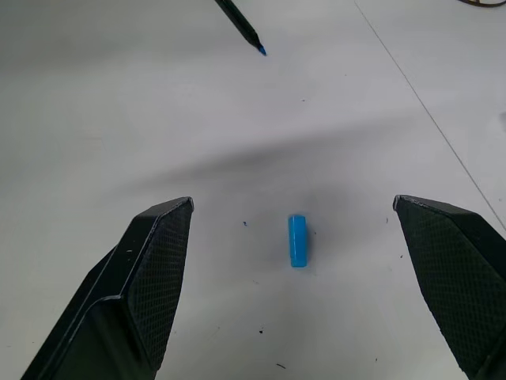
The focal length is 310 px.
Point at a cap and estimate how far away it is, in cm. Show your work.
Position in the image: (298, 240)
Opposite edges: (297, 215), (297, 267)
Apparent size = 267 - 215 = 52 px
Real size: about 3.6 cm
Distance from the camera = focal length * real size / apparent size = 310 * 3.6 / 52 = 21.5 cm
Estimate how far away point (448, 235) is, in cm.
7.4
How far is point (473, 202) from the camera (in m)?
0.269
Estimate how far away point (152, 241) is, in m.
0.069
